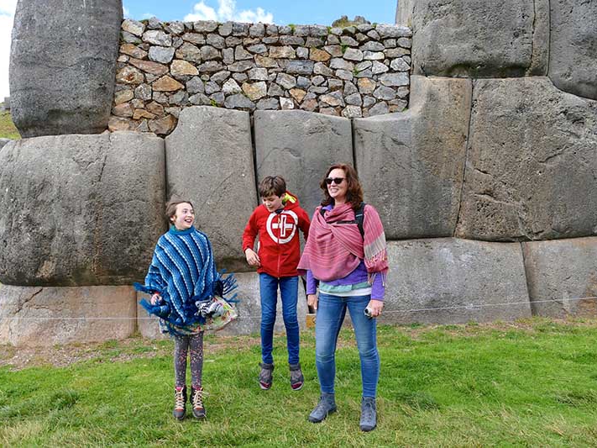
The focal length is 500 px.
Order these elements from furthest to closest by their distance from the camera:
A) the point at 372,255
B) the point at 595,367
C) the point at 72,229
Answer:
the point at 72,229 → the point at 595,367 → the point at 372,255

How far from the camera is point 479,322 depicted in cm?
596

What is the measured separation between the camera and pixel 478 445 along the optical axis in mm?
2747

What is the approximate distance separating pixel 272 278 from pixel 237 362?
1123mm

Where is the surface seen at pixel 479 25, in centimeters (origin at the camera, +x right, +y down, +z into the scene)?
(218, -239, 604)

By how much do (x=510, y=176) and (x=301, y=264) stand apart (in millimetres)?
3819

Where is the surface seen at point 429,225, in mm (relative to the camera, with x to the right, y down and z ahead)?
(1596, 21, 6116)

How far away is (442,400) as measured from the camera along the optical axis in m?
3.49

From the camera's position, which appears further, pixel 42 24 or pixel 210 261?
pixel 42 24

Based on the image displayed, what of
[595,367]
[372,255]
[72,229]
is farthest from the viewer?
[72,229]

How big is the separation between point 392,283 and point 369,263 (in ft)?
10.0

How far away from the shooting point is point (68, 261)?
5.41 meters

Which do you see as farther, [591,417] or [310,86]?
[310,86]

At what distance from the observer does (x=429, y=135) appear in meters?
6.05

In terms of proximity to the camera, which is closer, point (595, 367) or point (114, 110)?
point (595, 367)

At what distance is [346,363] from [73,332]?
10.2 feet

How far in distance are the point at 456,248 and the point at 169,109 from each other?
382 cm

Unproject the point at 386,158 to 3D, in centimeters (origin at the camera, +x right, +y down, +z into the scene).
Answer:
(105, -78, 600)

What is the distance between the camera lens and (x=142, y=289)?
128 inches

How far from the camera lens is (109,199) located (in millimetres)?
5405

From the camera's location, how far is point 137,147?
18.2 ft

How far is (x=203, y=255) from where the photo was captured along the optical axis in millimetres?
3335

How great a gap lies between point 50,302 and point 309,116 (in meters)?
3.56
